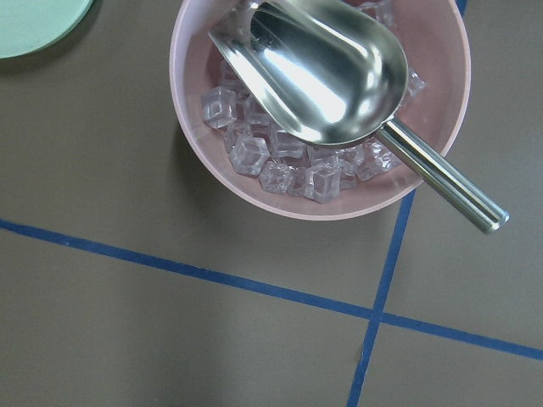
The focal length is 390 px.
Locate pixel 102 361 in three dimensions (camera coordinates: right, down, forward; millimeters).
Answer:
(-156, 147, 360)

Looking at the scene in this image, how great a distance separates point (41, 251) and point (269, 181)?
220 millimetres

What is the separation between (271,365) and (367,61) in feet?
0.906

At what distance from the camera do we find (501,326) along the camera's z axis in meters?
0.374

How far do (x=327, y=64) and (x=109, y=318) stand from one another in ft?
0.949

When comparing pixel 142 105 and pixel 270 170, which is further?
pixel 142 105

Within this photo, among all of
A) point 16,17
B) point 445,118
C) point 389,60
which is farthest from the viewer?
point 16,17

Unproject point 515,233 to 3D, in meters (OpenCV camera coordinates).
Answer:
(0.231, 0.030, 0.370)

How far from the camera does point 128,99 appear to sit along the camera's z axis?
350 millimetres

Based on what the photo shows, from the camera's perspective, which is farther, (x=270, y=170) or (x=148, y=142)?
(x=148, y=142)

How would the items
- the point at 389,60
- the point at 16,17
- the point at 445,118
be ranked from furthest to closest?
the point at 16,17 > the point at 445,118 > the point at 389,60

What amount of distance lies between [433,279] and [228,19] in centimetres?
28.8

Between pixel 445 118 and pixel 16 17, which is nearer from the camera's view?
pixel 445 118

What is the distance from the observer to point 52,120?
34.8 cm

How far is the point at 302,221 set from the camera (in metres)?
0.361

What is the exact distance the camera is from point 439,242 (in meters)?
0.368

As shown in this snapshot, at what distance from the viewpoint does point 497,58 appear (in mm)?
362

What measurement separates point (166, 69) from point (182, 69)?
3.59 inches

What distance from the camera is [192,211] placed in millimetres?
357

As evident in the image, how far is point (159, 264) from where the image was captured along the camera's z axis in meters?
0.358

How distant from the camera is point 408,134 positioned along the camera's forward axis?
25.4 centimetres

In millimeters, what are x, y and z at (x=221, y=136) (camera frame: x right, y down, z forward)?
(-40, -52, 310)

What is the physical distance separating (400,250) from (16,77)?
0.380m
